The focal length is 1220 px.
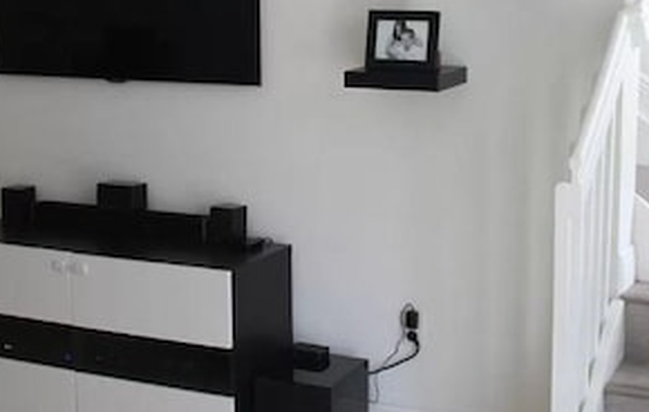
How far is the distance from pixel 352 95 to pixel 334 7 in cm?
28

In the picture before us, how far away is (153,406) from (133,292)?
367 mm

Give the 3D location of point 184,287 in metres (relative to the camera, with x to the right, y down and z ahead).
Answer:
(-0.43, 0.25, 3.78)

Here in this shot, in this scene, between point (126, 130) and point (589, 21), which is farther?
point (126, 130)

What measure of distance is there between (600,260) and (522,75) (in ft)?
2.00

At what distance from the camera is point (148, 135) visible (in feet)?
14.0

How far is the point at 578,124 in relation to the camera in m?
3.62

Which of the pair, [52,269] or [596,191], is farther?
[52,269]

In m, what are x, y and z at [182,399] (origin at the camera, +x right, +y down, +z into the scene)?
(-0.44, 0.60, 3.84)

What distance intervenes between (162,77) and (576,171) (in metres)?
1.64

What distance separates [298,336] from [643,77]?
76.4 inches

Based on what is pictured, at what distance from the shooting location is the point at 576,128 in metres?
3.61

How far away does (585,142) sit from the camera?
10.3 feet

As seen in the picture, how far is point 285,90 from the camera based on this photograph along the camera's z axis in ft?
13.1

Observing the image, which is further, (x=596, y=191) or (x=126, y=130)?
(x=126, y=130)

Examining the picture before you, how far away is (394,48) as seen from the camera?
3.68 metres

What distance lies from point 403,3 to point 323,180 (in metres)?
0.64

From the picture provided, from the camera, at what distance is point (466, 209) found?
379 cm

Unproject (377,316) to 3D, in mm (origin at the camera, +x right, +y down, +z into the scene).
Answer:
(173, 361, 3999)

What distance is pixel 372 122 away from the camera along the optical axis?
3871 millimetres

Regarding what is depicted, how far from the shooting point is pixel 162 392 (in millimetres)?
3879
